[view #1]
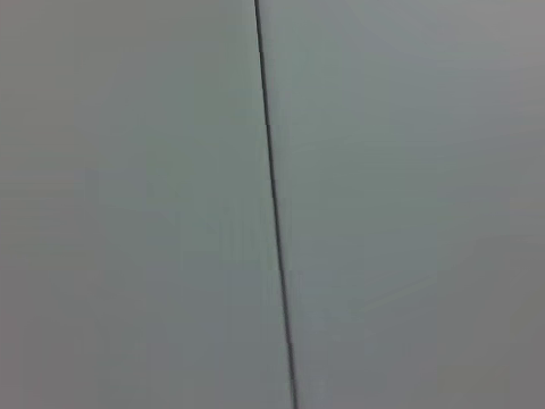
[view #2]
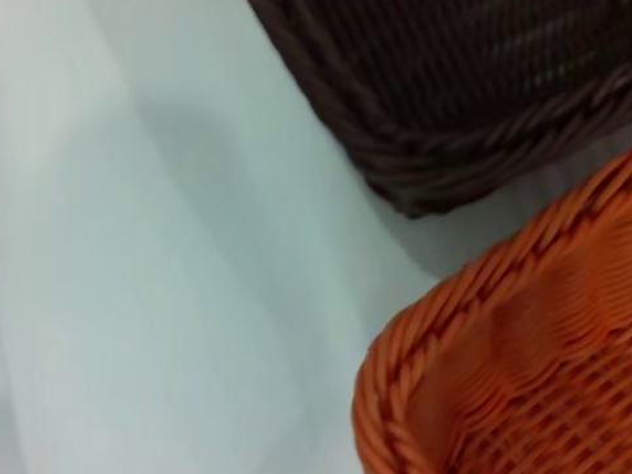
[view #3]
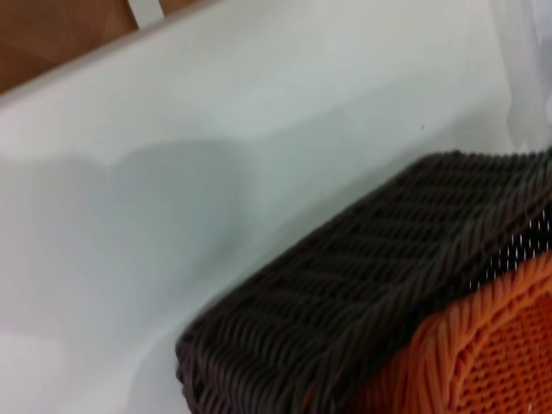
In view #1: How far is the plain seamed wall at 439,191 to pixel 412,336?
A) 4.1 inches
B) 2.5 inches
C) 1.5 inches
A) 4.1 inches
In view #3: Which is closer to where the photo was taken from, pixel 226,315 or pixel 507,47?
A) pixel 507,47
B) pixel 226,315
B) pixel 226,315
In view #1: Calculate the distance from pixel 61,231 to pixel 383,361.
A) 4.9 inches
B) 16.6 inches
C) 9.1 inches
C) 9.1 inches
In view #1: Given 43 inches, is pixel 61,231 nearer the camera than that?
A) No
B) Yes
B) Yes
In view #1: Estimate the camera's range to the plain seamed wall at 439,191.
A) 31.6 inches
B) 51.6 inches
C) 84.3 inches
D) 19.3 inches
D) 19.3 inches
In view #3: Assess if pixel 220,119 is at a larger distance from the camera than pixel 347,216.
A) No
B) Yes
A) No
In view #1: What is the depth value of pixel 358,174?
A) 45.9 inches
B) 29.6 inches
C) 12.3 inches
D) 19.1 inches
D) 19.1 inches
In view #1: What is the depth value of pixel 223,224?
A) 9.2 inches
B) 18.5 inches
B) 18.5 inches
